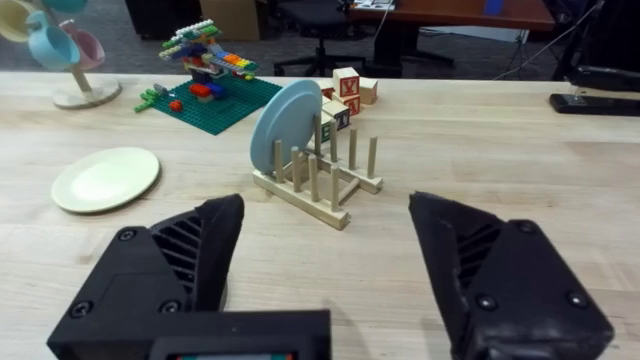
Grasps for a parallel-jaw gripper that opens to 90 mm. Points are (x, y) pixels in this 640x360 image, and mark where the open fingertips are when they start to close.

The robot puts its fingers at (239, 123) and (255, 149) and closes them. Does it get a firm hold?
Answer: No

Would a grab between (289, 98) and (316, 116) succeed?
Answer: Yes

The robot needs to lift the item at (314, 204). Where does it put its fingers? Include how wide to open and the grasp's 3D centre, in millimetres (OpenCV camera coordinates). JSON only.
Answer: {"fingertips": [[308, 188], [361, 147]], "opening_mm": 87, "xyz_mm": [13, -8, 384]}

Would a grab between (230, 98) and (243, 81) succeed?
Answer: No

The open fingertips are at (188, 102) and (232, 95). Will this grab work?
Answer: Yes

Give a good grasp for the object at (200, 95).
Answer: [[184, 98], [235, 96]]

